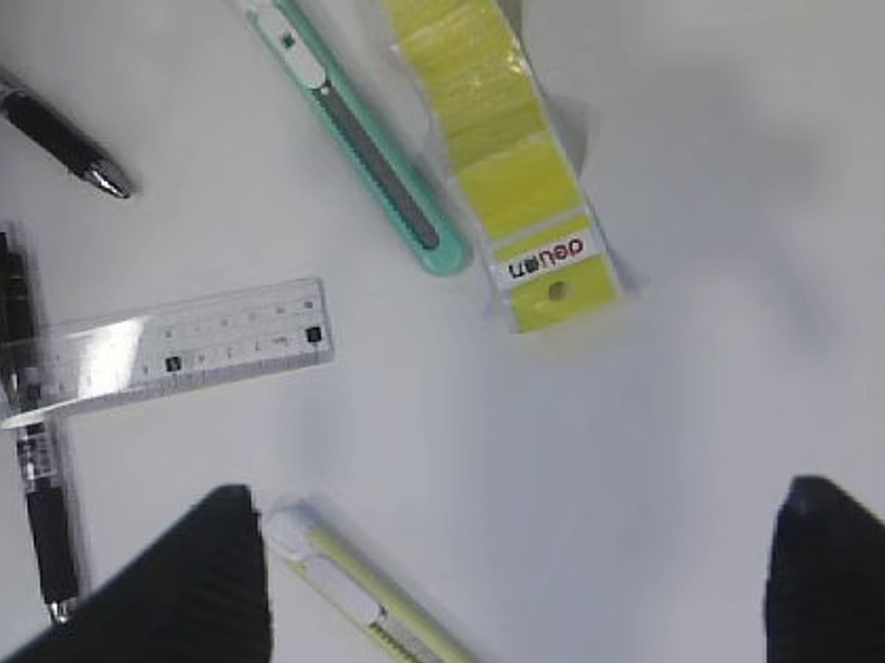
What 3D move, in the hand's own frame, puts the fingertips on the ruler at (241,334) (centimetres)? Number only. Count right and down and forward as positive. [-8.9, 8.8, 22.4]
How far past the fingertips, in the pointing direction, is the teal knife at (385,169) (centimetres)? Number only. 23.5
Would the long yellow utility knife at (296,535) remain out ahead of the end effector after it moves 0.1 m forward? yes
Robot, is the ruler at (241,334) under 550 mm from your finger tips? yes
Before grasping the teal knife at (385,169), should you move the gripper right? no
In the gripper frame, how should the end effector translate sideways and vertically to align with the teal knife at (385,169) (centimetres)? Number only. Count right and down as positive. [-3.7, 3.3]
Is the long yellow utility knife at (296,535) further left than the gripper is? yes
